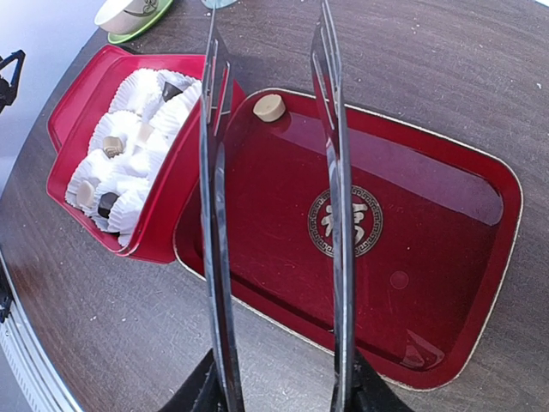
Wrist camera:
Between pixel 458,154 and pixel 391,58, the lens is nearest to pixel 458,154.
From where the picture was taken, pixel 273,296 is about 0.209 m away.
The real-world distance between pixel 267,227 and pixel 458,154 is approximately 0.158 m.
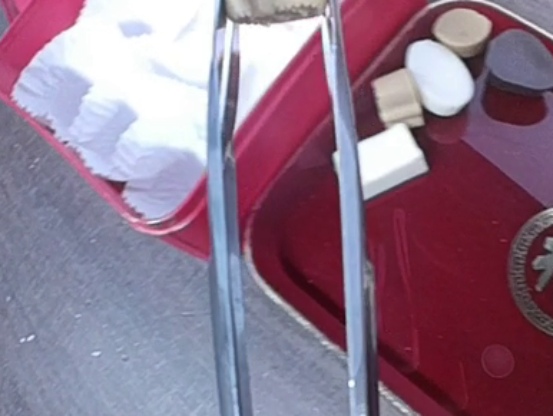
Between pixel 505,343 and pixel 456,164, the lens is nearest to pixel 505,343.
From where the picture was taken, pixel 249,304 is about 0.213 m away.
The real-world distance between pixel 249,304 and pixel 456,164 is approximately 0.110 m.
